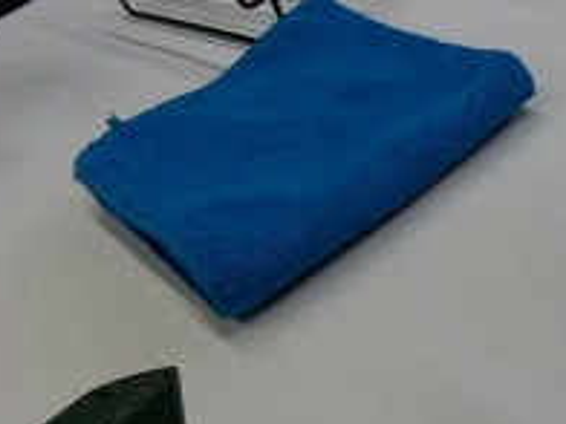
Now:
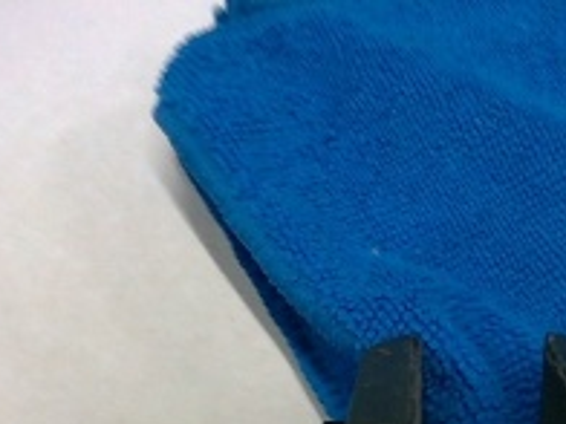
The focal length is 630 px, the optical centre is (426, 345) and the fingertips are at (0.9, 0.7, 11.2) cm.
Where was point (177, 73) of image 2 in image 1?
[83, 155]
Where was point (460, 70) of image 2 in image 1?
[218, 115]
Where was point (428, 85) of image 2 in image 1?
[202, 124]
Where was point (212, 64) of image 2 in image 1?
[101, 147]
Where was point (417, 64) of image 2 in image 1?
[197, 119]
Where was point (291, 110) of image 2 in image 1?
[137, 155]
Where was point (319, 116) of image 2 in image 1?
[151, 154]
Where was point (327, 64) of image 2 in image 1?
[154, 133]
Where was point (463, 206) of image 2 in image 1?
[220, 164]
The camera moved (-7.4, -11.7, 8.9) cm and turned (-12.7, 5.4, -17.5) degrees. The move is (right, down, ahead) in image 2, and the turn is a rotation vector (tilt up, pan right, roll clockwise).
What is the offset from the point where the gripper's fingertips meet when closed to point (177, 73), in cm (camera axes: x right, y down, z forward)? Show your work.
In image 1: (83, 155)
Lens distortion: small
With the camera's turn undone = (83, 155) rotated by (12.7, -5.4, 17.5) degrees = (65, -154)
Shift in y = -154 - 73 = -227 px
Pixels from centre = -154 - 345 = -499 px
Depth = (focal length · move down - pixels from centre · move ahead) / shift = (630 · (-11.7) - (-499) · 8.9) / (-227) = (-7371 - (-4441.1)) / (-227) = -2929.9 / (-227) = 12.9 cm
Right of the camera = (x - centre x) · depth / focal length = (177 - 426) · 12.9 / 630 = -5.1 cm
Down from the camera = (y - centre y) · depth / focal length = (73 - 345) · 12.9 / 630 = -5.6 cm
From the fingertips = (right, down, depth) - fingertips = (-5.1, -5.6, 12.9) - (0.9, 0.7, 11.2) = (-6.0, -6.3, 1.7) cm
Between the fingers? no
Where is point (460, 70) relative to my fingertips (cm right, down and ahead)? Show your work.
In image 1: (218, 115)
Lens distortion: small
With the camera's turn undone = (218, 115) rotated by (12.7, -5.4, 17.5) degrees = (235, -144)
Shift in x = 235 - 460 = -225 px
Pixels from centre = 235 - 426 = -191 px
Depth = (focal length · move right - pixels from centre · move ahead) / shift = (630 · (-7.4) - (-191) · 8.9) / (-225) = (-4662 - (-1699.9)) / (-225) = -2962.1 / (-225) = 13.2 cm
Right of the camera = (x - centre x) · depth / focal length = (460 - 426) · 13.2 / 630 = 0.7 cm
Down from the camera = (y - centre y) · depth / focal length = (70 - 345) · 13.2 / 630 = -5.8 cm
From the fingertips = (right, down, depth) - fingertips = (0.7, -5.8, 13.2) - (0.9, 0.7, 11.2) = (-0.2, -6.5, 2.0) cm
Between the fingers? no
